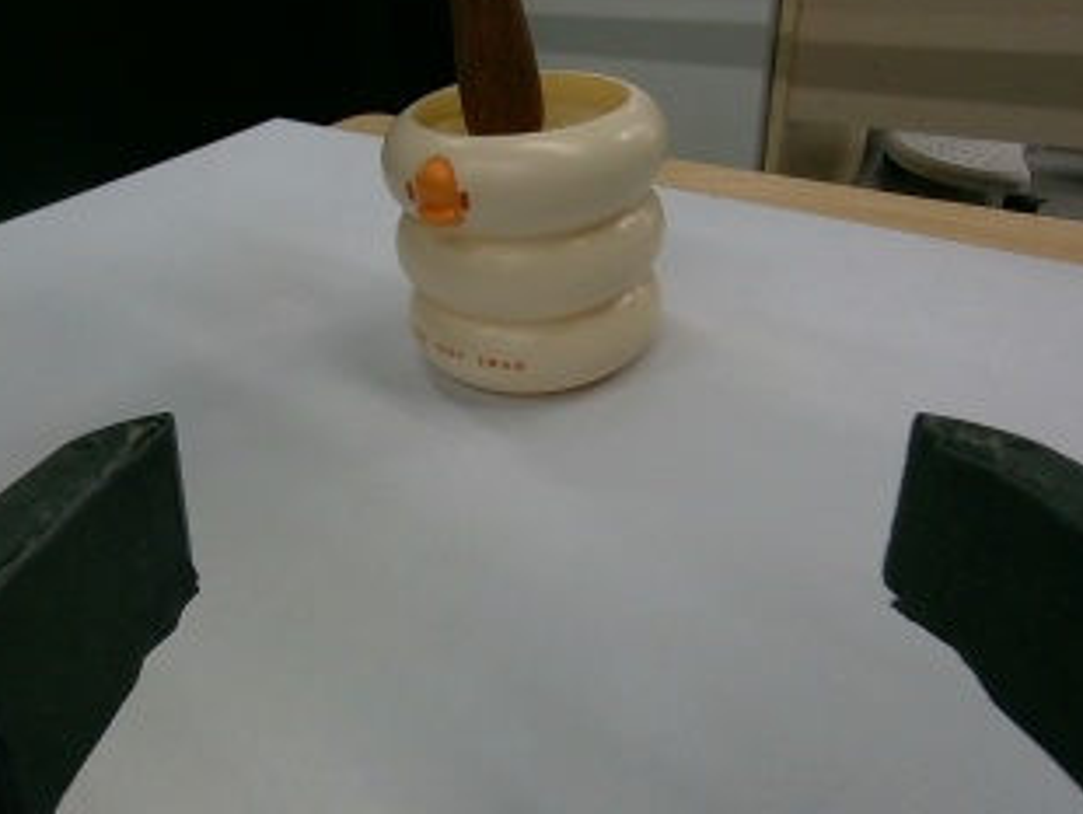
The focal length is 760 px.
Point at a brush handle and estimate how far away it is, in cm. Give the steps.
Pixel: (497, 68)
Edges: (454, 58), (534, 48)
Size in the image = sqrt((534 - 454)^2 + (58 - 48)^2) = 81 px
Real size: about 2.8 cm
Distance from the camera = focal length * real size / size in the image = 760 * 2.8 / 81 = 26.3 cm
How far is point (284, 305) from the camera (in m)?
0.378
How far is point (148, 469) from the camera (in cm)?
7.8
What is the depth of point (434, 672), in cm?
20.0
